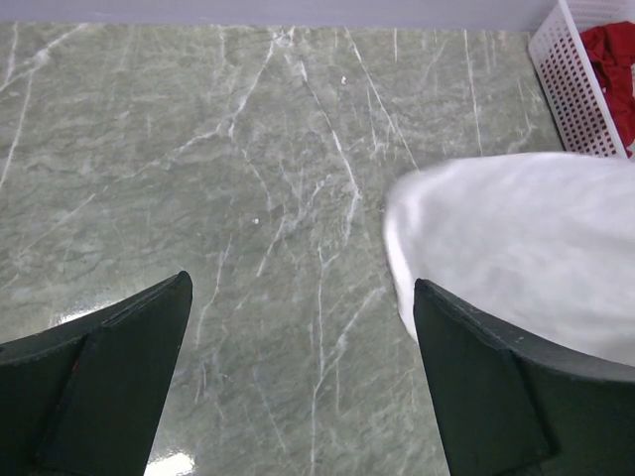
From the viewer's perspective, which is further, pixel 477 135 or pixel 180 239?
pixel 477 135

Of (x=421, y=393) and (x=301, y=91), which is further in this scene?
(x=301, y=91)

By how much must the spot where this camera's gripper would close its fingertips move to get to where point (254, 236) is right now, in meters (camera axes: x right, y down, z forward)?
(-0.068, -0.022, 0.316)

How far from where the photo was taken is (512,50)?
71.0 cm

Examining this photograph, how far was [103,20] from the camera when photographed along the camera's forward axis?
0.46m

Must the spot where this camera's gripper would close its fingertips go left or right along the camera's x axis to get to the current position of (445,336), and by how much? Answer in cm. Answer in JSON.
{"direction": "right", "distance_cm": 4.4}

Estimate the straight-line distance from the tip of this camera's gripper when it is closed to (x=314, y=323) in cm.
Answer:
32.8

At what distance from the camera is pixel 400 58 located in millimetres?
609

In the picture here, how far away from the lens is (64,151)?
41.4 cm

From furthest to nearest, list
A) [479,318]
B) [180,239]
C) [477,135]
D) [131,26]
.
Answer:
[477,135], [131,26], [180,239], [479,318]

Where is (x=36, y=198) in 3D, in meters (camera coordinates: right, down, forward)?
(-0.288, -0.043, 0.395)

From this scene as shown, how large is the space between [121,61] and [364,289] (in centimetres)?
40.4

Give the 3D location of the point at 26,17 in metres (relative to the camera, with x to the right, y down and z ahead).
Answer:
(-0.322, -0.248, 0.428)

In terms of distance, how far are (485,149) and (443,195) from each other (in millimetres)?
138

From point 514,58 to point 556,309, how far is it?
0.47 meters

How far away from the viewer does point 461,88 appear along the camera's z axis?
0.64m

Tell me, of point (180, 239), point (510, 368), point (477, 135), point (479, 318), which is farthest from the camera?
point (477, 135)

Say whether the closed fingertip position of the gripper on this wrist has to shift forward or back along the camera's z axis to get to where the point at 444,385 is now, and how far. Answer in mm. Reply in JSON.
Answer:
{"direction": "back", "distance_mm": 34}

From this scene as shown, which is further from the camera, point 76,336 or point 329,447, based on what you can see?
point 329,447

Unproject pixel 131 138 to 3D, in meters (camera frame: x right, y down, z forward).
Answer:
(-0.211, -0.117, 0.441)

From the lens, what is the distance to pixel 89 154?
42.2cm

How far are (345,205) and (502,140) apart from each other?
0.33 metres

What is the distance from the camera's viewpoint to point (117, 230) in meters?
0.41

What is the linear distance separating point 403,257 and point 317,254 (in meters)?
0.12

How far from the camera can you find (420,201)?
1.832ft

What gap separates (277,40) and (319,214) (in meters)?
0.26

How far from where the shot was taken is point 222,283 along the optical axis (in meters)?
0.44
